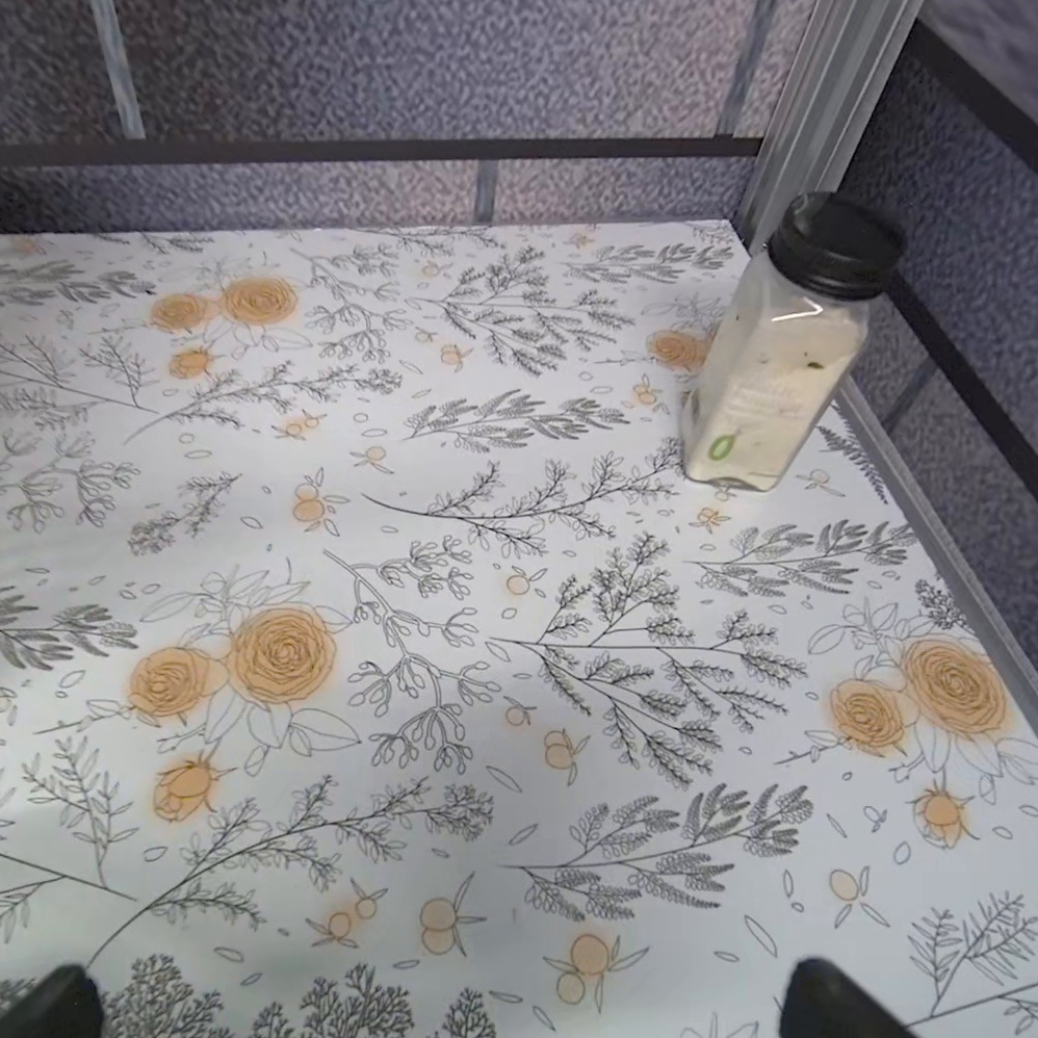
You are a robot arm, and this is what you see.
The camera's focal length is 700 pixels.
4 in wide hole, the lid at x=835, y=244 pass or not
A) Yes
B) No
A)
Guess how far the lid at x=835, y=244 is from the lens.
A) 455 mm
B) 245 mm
B)
